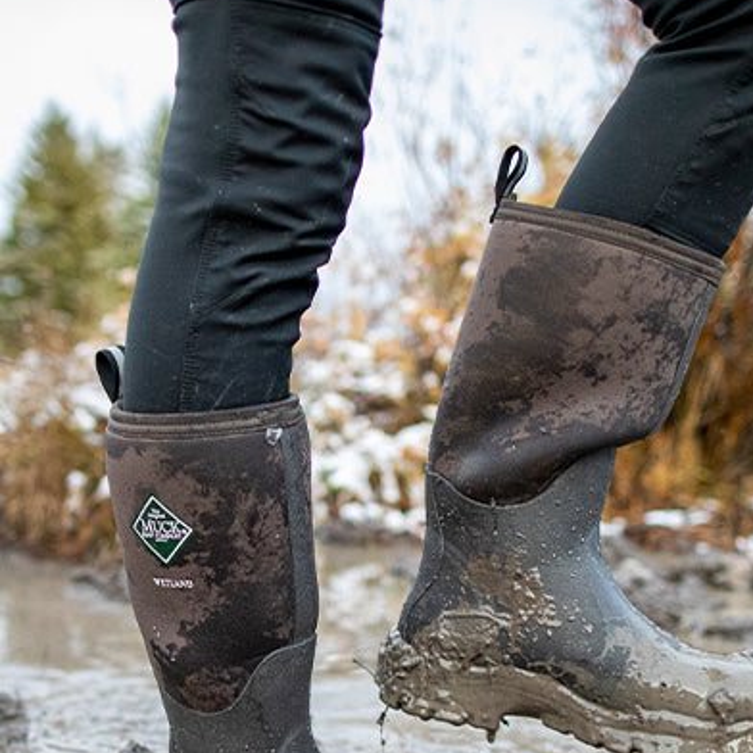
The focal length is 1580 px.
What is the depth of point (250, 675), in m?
1.116
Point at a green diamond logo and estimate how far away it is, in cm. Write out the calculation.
Pixel: (160, 531)
Opposite edges: (145, 504), (175, 554)
Size in the image = sqrt((175 - 145)^2 + (554 - 504)^2) = 58 px
Real size ≈ 4.0 cm
Distance = focal length * real size / size in the image = 1580 * 4.0 / 58 = 109.0 cm
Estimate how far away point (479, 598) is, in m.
1.143
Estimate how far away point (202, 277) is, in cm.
104.8
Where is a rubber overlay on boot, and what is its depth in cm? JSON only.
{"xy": [569, 642], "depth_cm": 111.9}
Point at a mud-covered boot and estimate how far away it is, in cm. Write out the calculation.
Pixel: (544, 502)
Opposite edges: (538, 208), (596, 744)
Size in the image = sqrt((596 - 538)^2 + (744 - 208)^2) = 539 px
Real size ≈ 38.1 cm
Distance = focal length * real size / size in the image = 1580 * 38.1 / 539 = 111.7 cm
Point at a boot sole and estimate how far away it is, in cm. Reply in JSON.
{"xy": [577, 713], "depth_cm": 112.4}
